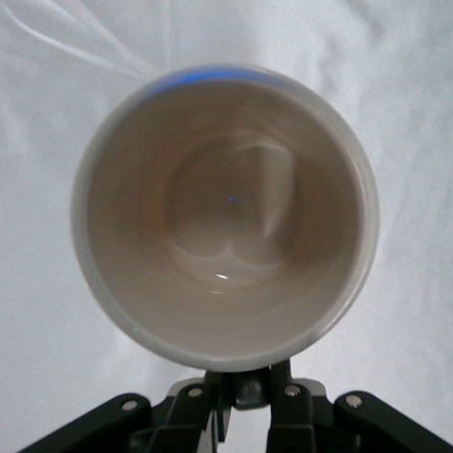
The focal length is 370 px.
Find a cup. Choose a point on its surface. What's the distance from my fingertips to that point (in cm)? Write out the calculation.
Where the fingertips would meet: pixel (252, 360), depth ~ 16.4 cm
Cup: pixel (225, 214), depth ~ 19.4 cm
Ahead = object depth - fingertip depth = 19.4 - 16.4 = 3.0 cm
Right of the fingertips ~ -1.7 cm
Down from the fingertips ~ -6.7 cm
Total distance = sqrt(ahead**2 + right**2 + down**2) = sqrt(3.0**2 + (-1.7)**2 + (-6.7)**2) = 7.5 cm
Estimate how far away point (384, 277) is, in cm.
29.9
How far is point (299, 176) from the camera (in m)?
0.19
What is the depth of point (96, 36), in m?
0.27
